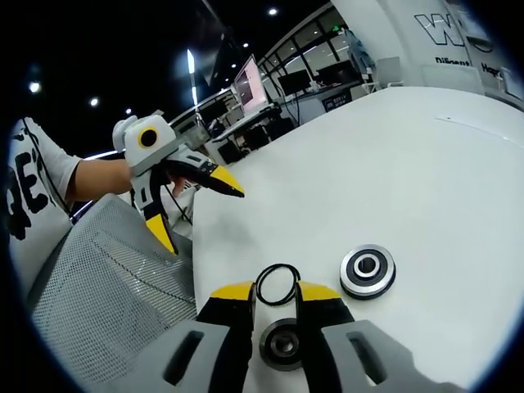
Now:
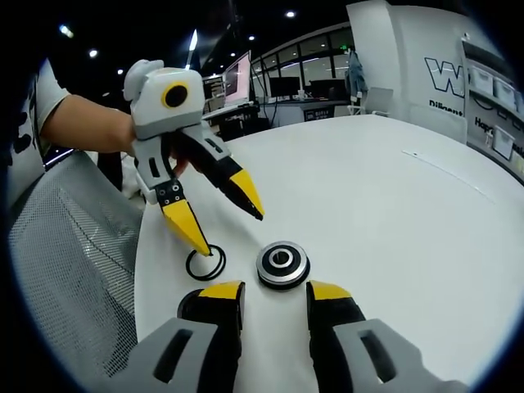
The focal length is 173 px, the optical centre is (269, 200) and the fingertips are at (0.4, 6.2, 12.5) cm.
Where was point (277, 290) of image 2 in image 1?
[364, 300]
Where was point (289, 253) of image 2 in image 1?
[374, 258]
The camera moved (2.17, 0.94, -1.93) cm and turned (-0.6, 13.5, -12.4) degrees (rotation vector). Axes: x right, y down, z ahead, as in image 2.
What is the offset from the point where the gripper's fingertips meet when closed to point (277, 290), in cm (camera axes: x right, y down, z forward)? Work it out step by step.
In image 1: (364, 300)
Lens distortion: too large to triangulate
Depth ≈ 13.0 cm
Right of the camera ≈ 0.6 cm
Down from the camera ≈ 7.4 cm
From the fingertips = (right, down, depth) - fingertips = (0.6, 7.4, 13.0) - (0.4, 6.2, 12.5) = (0.2, 1.2, 0.5) cm
Between the fingers? maybe
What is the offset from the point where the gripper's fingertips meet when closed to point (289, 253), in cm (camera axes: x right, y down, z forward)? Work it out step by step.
In image 1: (374, 258)
Lens distortion: too large to triangulate
Depth ≈ 13.6 cm
Right of the camera = (x - centre x) × depth / focal length = (289 - 269) × 13.6 / 173 = 1.6 cm
Down from the camera = (y - centre y) × depth / focal length = (253 - 200) × 13.6 / 173 = 4.2 cm
From the fingertips = (right, down, depth) - fingertips = (1.6, 4.2, 13.6) - (0.4, 6.2, 12.5) = (1.2, -2.0, 1.1) cm
Between the fingers? no
